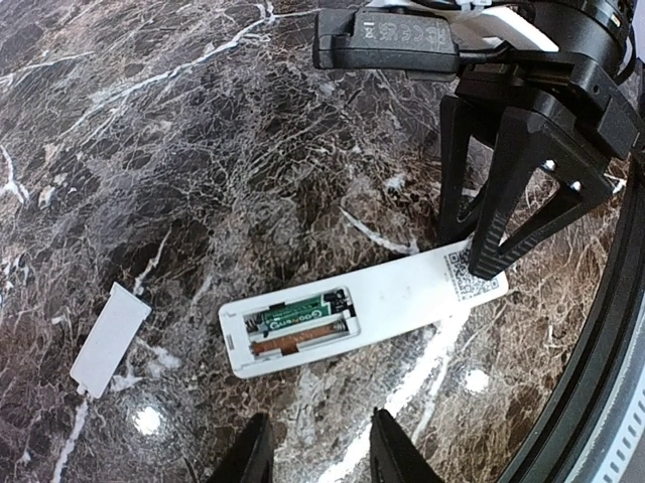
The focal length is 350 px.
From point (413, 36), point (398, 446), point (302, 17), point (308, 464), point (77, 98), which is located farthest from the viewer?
point (302, 17)

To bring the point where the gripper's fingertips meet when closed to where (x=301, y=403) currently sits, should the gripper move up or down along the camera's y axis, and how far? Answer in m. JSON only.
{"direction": "down", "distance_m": 0.027}

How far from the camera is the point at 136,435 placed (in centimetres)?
14.7

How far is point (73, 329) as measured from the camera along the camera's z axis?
159 millimetres

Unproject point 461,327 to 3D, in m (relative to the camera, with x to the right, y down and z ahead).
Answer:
(0.083, 0.048, 0.180)

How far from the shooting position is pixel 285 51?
22.6cm

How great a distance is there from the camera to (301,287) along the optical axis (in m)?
0.157

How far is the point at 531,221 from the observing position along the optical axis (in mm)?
141

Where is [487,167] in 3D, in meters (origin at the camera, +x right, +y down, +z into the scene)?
(0.119, -0.051, 0.213)

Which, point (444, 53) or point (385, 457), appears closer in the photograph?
point (385, 457)

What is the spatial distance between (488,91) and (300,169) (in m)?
0.112

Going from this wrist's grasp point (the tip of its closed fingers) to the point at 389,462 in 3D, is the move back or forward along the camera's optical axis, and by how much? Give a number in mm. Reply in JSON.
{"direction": "back", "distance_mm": 25}

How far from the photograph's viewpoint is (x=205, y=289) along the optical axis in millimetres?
174

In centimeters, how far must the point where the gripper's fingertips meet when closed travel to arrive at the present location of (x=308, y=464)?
8.4

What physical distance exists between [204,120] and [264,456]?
191 millimetres

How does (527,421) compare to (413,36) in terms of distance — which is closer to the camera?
(413,36)

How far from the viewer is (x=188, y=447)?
0.487 ft

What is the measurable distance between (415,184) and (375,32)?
0.375 ft

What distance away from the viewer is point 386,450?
70mm

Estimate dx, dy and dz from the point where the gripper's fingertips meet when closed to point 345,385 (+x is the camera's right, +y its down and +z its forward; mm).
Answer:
(14, 19, 73)

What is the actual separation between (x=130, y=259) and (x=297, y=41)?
0.193 m

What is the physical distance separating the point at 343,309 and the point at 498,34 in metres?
0.140

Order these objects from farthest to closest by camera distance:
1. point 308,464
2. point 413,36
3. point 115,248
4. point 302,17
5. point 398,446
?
1. point 302,17
2. point 115,248
3. point 308,464
4. point 413,36
5. point 398,446

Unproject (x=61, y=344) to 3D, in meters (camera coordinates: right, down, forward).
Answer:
(-0.143, 0.058, 0.155)

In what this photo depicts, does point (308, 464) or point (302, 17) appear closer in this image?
point (308, 464)

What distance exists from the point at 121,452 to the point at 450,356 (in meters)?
0.189

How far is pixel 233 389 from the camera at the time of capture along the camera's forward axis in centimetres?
16.0
